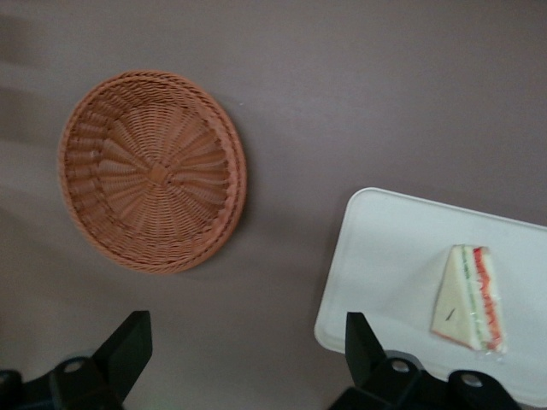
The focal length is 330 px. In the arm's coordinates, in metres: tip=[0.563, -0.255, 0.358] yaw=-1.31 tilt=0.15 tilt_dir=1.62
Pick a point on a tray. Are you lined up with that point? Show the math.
Tray: pixel (385, 256)
Where the gripper would land: (301, 213)
Gap right in the picture ≈ 0.127 m
Gap up in the picture ≈ -0.065 m
Picture right, in the arm's axes = (cos(yaw), sin(yaw)) = (cos(-1.31), sin(-1.31)) = (0.258, -0.966)
Picture up, in the arm's axes = (-sin(yaw), cos(yaw)) = (0.966, 0.258)
Move = gap right * picture right + gap up * picture up = 0.127 * (0.258, -0.966) + (-0.065) * (0.966, 0.258) = (-0.030, -0.139) m
New position = tip + move = (0.563, -0.255) + (-0.030, -0.139) = (0.533, -0.394) m
Length of the move = sqrt((-0.030)^2 + (-0.139)^2) = 0.142 m
Lined up (within 0.02 m)? 0.142 >= 0.02, so no
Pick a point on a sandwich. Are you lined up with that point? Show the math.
Sandwich: pixel (467, 297)
Where the gripper would land: (301, 213)
Gap right in the picture ≈ 0.234 m
Gap up in the picture ≈ -0.111 m
Picture right, in the arm's axes = (cos(yaw), sin(yaw)) = (cos(-1.31), sin(-1.31)) = (0.258, -0.966)
Picture up, in the arm's axes = (-sin(yaw), cos(yaw)) = (0.966, 0.258)
Move = gap right * picture right + gap up * picture up = 0.234 * (0.258, -0.966) + (-0.111) * (0.966, 0.258) = (-0.047, -0.255) m
New position = tip + move = (0.563, -0.255) + (-0.047, -0.255) = (0.516, -0.510) m
Length of the move = sqrt((-0.047)^2 + (-0.255)^2) = 0.259 m
Lined up (within 0.02 m)? 0.259 >= 0.02, so no
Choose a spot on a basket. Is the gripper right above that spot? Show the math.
Basket: pixel (153, 171)
Where the gripper would land: (301, 213)
Gap right in the picture ≈ -0.229 m
Gap up in the picture ≈ 0.065 m
Picture right, in the arm's axes = (cos(yaw), sin(yaw)) = (cos(-1.31), sin(-1.31)) = (0.258, -0.966)
Picture up, in the arm's axes = (-sin(yaw), cos(yaw)) = (0.966, 0.258)
Move = gap right * picture right + gap up * picture up = -0.229 * (0.258, -0.966) + 0.065 * (0.966, 0.258) = (0.004, 0.238) m
New position = tip + move = (0.563, -0.255) + (0.004, 0.238) = (0.567, -0.017) m
Length of the move = sqrt(0.004^2 + 0.238^2) = 0.238 m
Lined up (within 0.02 m)? 0.238 >= 0.02, so no
